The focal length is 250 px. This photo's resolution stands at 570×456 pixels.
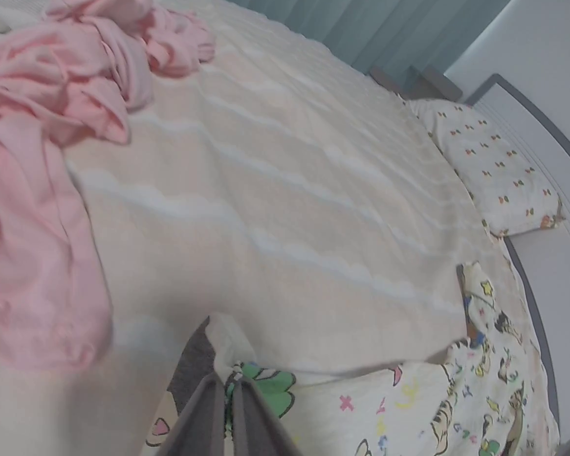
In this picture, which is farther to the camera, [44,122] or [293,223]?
[293,223]

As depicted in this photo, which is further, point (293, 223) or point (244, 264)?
point (293, 223)

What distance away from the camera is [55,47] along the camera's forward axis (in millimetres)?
94

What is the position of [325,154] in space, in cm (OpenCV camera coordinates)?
(4.6, -8.1, 28.2)

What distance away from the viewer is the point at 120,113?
13.3 centimetres

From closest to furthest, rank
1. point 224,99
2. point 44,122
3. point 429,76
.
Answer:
point 44,122, point 224,99, point 429,76

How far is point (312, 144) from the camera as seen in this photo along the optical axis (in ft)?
0.916

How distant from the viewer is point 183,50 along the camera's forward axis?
20.5cm

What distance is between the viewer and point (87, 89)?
0.374 feet

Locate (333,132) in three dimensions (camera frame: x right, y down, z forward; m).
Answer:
(0.063, -0.118, 0.310)

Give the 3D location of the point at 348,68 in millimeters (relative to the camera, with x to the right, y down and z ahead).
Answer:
(254, -579, 859)

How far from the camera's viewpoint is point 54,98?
0.099 m

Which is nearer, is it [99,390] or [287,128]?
[99,390]

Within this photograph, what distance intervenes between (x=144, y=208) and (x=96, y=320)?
7.0cm

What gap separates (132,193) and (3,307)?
91mm

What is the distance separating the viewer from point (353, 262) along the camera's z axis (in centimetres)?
20.0

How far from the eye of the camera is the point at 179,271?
0.119 metres

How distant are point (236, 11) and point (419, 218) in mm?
739

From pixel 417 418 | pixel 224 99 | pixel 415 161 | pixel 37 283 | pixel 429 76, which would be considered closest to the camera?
pixel 37 283

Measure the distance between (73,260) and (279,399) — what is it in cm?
11.2

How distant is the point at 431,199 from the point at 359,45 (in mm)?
1130

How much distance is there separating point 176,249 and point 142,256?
0.018 meters

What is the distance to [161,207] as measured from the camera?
134mm
